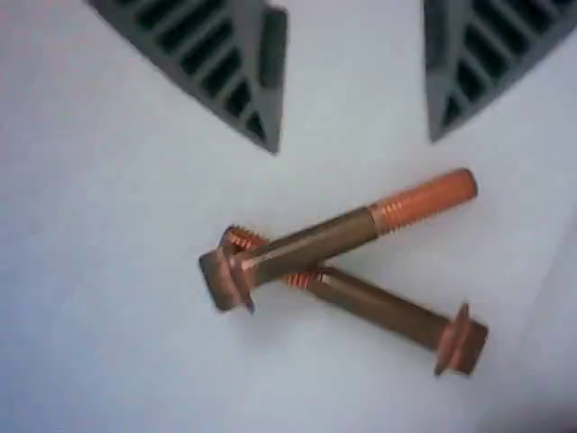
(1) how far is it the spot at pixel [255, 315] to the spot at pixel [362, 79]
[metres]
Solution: 0.166 metres
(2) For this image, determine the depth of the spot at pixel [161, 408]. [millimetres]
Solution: 265 millimetres
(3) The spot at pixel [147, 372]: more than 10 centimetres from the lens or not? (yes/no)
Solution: yes
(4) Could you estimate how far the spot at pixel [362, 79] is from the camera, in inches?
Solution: 10.3 inches
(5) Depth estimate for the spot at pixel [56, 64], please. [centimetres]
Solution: 26.8 centimetres
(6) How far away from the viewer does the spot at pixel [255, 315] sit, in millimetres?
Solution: 262 millimetres
